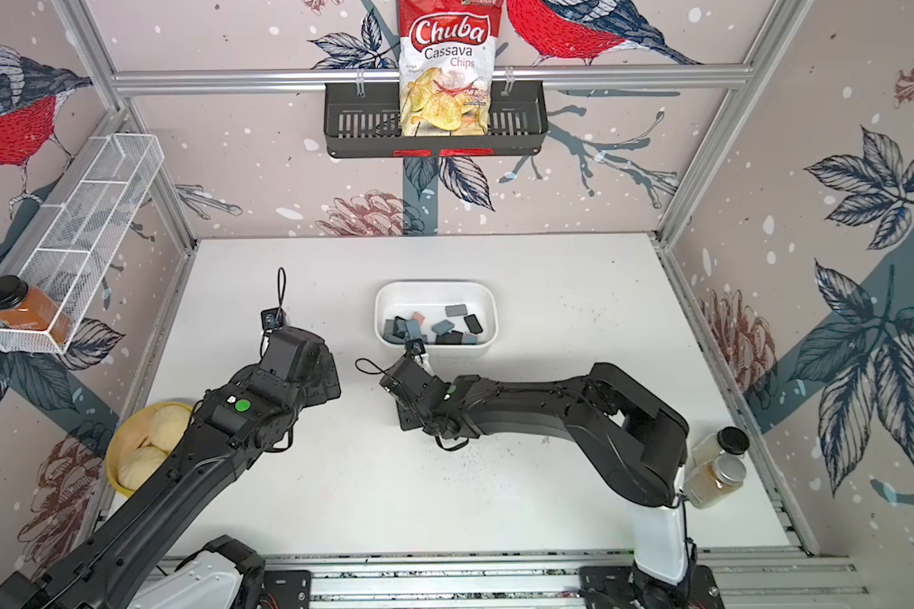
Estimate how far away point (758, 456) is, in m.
0.938
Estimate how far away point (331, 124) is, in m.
0.950
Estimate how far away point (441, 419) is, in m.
0.688
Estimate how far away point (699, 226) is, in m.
1.165
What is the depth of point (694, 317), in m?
1.124
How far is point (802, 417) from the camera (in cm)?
87.3
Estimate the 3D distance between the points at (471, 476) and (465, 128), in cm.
60.6
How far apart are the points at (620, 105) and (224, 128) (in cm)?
83.2
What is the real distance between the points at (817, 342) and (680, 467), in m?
0.498
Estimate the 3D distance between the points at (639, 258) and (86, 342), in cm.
118.5
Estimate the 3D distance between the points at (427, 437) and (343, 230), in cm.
57.5
